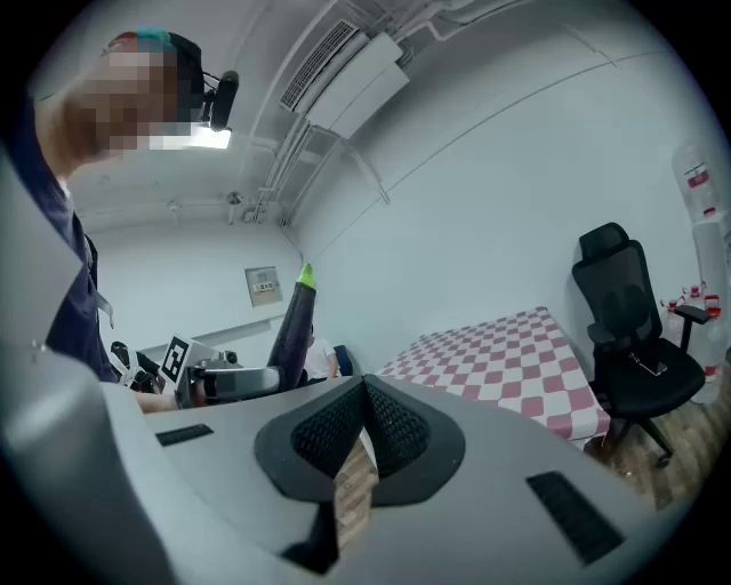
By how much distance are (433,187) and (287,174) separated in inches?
71.04

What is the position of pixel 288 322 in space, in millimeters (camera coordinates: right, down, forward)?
(-89, 37, 186)

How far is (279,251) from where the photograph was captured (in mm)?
2531

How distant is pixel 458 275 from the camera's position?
1220 mm

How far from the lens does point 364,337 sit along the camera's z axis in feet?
6.612

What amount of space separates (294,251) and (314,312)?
1.059 metres

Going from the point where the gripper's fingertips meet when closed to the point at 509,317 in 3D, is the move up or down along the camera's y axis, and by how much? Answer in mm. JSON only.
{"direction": "down", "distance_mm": 132}

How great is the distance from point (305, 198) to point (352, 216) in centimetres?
106.7

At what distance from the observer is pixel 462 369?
26.75 inches

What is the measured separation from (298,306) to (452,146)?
1.606 metres

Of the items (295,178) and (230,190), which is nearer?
(230,190)

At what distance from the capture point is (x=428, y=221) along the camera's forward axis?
1.301 m

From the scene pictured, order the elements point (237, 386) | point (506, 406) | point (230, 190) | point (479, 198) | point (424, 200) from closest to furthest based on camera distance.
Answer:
point (237, 386) < point (506, 406) < point (479, 198) < point (424, 200) < point (230, 190)

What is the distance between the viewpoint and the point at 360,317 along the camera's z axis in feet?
6.592

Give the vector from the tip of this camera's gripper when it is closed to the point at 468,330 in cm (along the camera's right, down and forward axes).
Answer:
(74.7, 23.8, 101.1)

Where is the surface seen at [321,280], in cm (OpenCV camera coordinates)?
(-63.9, -14.1, 243.5)

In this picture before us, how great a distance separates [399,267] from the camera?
5.123ft

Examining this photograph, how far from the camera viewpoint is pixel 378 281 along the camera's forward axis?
174.9 cm

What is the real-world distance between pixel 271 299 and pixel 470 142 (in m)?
2.777

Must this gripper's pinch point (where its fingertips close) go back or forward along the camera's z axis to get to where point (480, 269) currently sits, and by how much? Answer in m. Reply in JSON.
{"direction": "forward", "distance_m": 0.999}

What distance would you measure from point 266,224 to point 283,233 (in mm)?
322

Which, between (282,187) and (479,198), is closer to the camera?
(479,198)

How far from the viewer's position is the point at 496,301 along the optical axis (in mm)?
1055

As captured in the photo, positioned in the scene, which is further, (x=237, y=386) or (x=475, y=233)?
(x=475, y=233)

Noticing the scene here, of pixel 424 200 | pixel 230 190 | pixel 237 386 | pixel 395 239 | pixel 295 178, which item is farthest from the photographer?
pixel 295 178

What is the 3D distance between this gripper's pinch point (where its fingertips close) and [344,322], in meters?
2.175

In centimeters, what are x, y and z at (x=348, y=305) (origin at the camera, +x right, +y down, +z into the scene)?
(-21.0, 19.0, 211.9)
